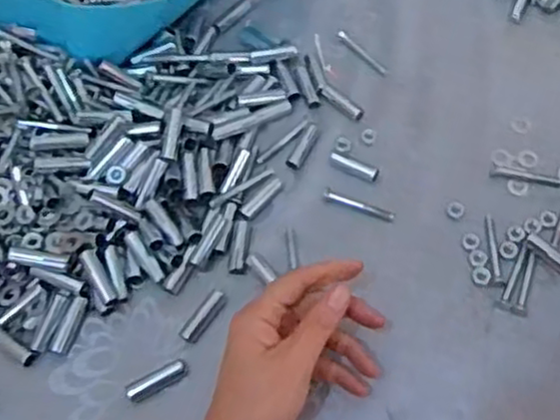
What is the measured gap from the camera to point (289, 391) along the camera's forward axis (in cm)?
41.3

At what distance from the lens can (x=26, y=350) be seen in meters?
0.514

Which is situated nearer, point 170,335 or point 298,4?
point 170,335

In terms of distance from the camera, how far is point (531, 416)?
0.451 meters

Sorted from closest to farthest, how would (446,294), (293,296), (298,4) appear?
(293,296)
(446,294)
(298,4)

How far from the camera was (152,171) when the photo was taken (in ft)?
1.765

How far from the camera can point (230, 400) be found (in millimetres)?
417

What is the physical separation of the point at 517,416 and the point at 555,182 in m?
0.181

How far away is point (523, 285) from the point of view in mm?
492

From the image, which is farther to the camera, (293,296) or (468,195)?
(468,195)

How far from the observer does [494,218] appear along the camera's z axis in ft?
1.701

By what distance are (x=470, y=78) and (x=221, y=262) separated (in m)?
0.258

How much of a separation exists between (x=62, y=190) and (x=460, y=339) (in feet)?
0.979

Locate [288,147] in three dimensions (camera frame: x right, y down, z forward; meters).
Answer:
(0.008, -0.050, 0.564)

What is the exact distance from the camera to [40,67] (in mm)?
553

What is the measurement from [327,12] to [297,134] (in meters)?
0.137

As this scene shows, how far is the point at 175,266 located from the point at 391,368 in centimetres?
16.6

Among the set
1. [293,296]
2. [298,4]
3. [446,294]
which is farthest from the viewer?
[298,4]

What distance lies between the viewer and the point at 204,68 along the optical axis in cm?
60.8

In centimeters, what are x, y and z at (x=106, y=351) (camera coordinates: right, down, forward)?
(-11.6, 9.5, 50.5)

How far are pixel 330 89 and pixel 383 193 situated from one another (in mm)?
105

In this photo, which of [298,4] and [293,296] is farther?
[298,4]

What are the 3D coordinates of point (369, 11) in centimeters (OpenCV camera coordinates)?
(8.1, -17.8, 63.1)
